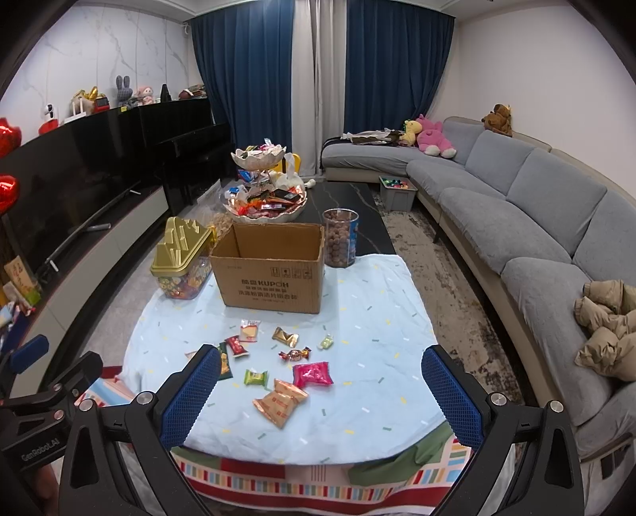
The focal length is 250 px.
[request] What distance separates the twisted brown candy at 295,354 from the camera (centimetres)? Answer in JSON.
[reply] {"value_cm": 45.7}
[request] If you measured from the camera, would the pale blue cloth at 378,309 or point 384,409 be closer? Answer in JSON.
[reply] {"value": "point 384,409"}
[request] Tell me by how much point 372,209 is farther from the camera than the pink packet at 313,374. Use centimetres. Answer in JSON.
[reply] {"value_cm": 59.6}
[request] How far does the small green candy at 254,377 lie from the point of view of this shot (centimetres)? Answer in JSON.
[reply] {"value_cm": 41.6}
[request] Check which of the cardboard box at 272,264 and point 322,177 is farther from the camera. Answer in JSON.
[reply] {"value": "point 322,177"}
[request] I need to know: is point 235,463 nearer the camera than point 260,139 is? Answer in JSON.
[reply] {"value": true}
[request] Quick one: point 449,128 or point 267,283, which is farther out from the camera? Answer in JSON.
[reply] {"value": "point 449,128"}
